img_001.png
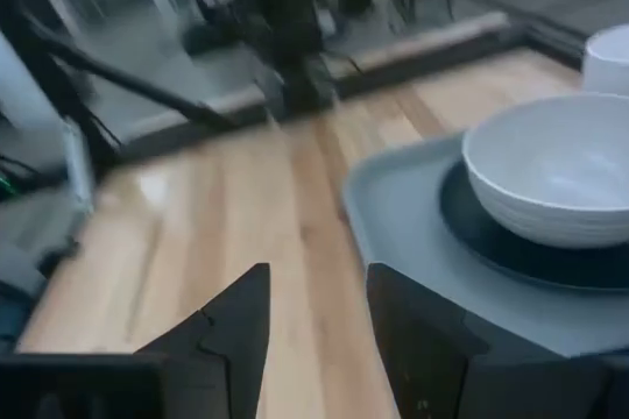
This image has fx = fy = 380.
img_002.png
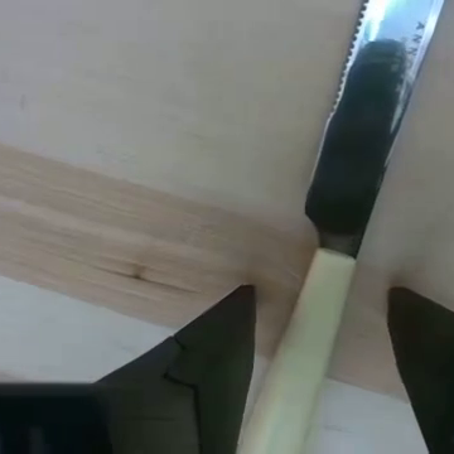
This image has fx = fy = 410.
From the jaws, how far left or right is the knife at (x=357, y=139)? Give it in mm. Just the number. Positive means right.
5
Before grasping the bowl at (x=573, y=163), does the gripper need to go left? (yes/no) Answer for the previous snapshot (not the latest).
no
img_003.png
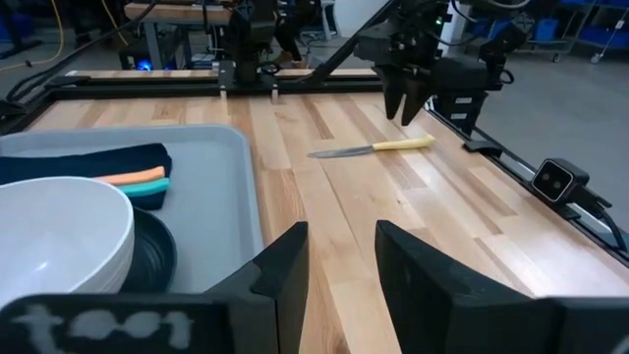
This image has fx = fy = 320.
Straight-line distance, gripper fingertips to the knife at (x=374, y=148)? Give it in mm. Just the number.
421
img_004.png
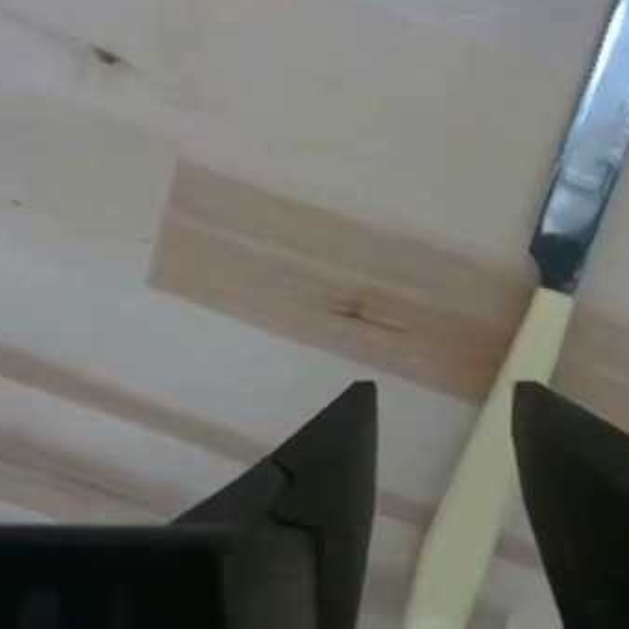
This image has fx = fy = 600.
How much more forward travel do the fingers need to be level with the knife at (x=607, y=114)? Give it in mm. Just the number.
55
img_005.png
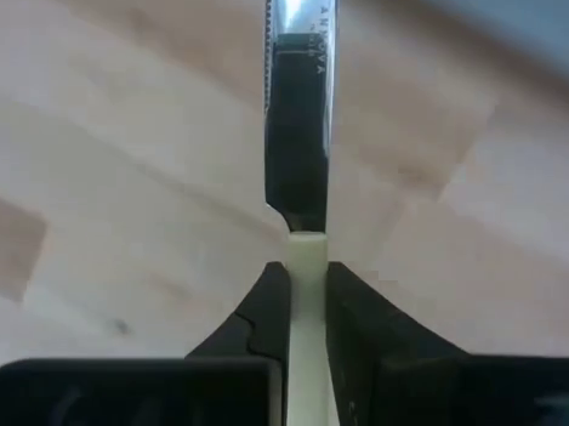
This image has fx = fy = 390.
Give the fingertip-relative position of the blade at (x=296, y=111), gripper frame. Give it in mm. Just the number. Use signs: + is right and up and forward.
-3, 45, -6
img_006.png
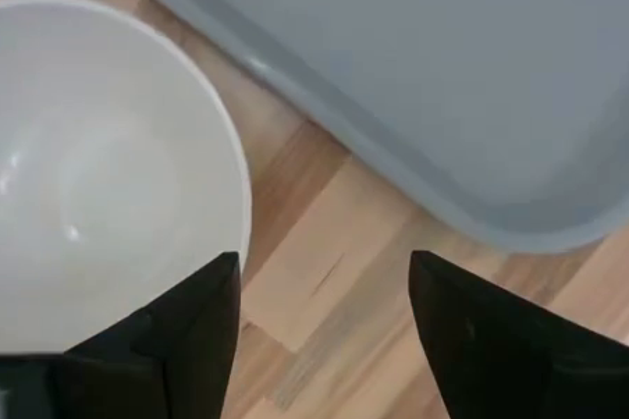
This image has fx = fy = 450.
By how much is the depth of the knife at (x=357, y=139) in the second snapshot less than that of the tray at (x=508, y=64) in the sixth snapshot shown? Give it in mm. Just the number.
137
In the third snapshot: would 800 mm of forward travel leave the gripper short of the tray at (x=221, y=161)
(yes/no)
no
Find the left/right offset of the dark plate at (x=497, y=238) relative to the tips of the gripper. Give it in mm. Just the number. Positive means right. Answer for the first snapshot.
166
